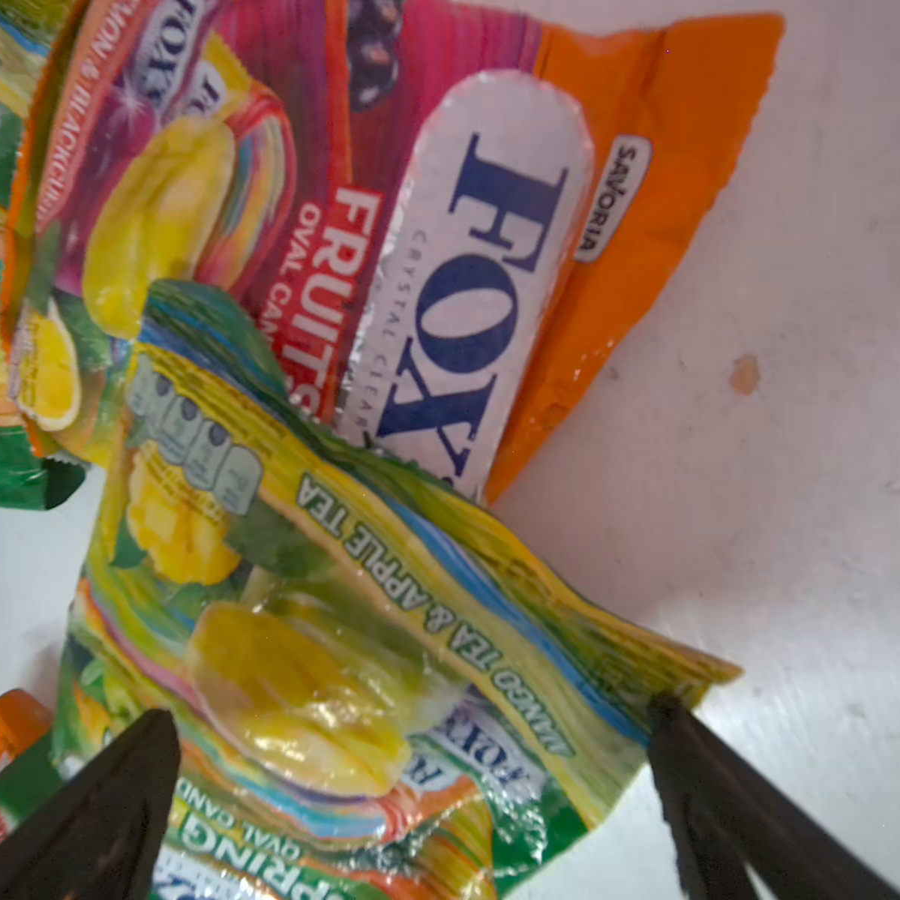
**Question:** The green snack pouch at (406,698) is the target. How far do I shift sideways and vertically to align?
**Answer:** 1 millimeter to the left and 7 millimeters up

